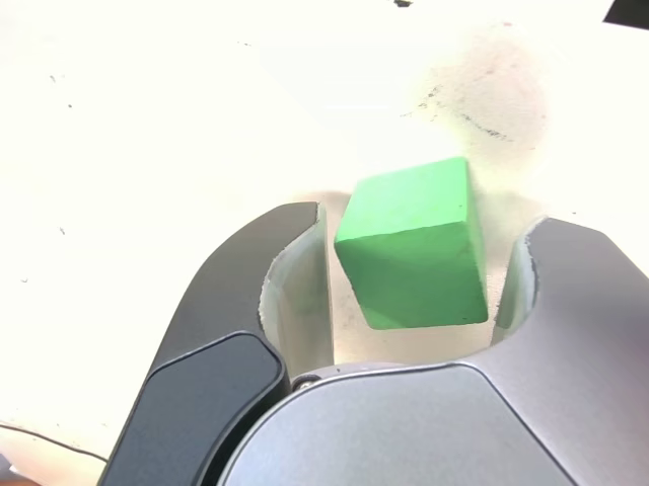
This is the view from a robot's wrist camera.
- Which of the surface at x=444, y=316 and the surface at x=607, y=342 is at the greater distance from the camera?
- The surface at x=444, y=316.
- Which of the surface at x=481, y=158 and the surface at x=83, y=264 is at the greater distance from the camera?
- The surface at x=83, y=264.
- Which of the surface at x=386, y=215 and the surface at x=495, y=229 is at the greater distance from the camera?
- The surface at x=495, y=229.
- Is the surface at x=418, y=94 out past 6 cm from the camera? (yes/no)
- Yes.
